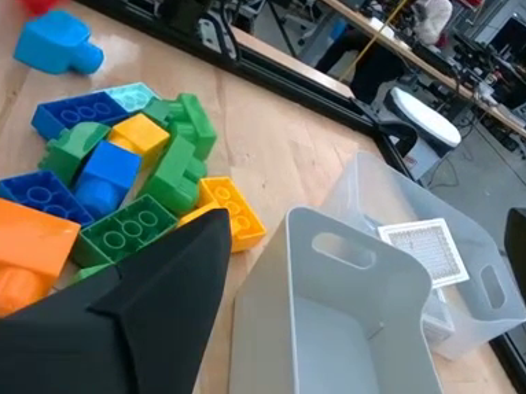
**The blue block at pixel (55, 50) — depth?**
The range from the camera to the blue block at pixel (55, 50) is 37.0 centimeters.

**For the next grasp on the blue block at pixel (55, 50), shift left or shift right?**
To line up with the blue block at pixel (55, 50), the gripper must shift left.

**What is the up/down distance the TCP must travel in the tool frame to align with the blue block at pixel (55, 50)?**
For the arm to point straight at the blue block at pixel (55, 50), its up/down shift in the gripper's own frame is 0.5 centimeters up.

